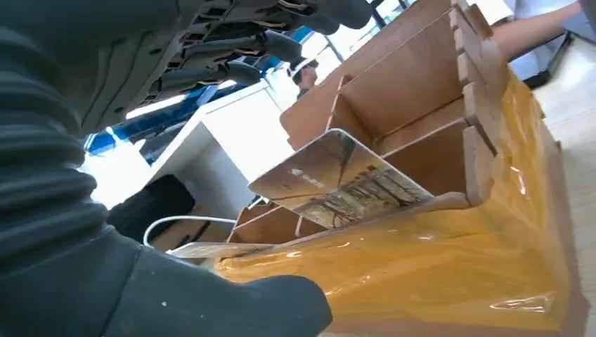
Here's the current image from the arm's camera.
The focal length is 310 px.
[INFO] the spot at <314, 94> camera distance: 29.1 cm
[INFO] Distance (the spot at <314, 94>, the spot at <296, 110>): 2.9 cm
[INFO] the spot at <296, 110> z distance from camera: 31.1 cm
